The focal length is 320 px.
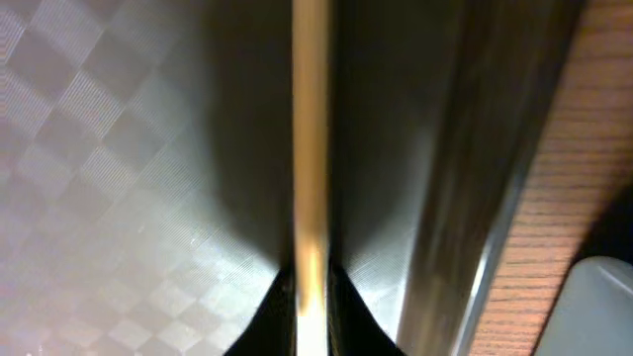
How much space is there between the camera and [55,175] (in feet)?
0.272

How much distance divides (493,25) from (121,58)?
0.079 metres

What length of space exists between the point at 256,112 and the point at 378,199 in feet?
0.121

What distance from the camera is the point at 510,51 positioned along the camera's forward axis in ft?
0.216

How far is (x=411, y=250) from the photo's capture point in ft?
0.288

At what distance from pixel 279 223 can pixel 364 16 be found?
0.053m

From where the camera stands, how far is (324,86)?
6.8 centimetres

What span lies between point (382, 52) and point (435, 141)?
0.024 m

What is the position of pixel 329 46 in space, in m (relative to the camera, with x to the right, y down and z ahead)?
(0.003, -0.027, 0.066)

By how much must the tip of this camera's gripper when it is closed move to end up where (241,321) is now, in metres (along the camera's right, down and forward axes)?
(-0.022, 0.011, 0.005)

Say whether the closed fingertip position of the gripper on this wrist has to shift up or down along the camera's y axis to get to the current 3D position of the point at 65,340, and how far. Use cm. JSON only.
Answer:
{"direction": "down", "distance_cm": 2.2}

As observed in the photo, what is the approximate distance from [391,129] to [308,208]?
0.027m

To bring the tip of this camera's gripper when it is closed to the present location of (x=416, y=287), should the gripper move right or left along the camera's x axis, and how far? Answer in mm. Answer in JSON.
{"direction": "right", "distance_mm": 30}

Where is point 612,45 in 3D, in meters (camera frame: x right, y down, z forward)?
(0.060, -0.026, 0.064)

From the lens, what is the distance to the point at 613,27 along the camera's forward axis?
6.2 cm

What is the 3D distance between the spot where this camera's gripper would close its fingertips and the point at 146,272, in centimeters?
5.0

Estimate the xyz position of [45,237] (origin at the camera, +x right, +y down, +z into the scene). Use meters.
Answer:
(-0.077, 0.018, 0.091)

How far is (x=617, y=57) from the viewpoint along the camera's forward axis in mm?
65

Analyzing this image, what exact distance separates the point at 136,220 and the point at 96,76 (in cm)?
3.8

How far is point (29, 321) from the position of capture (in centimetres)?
10.7

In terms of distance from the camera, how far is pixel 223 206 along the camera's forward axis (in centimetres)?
8.4

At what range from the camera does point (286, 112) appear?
0.239 ft

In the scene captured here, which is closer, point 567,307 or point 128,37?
point 128,37

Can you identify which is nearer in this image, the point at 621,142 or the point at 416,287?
the point at 621,142

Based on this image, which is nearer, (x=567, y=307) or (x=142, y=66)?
(x=142, y=66)
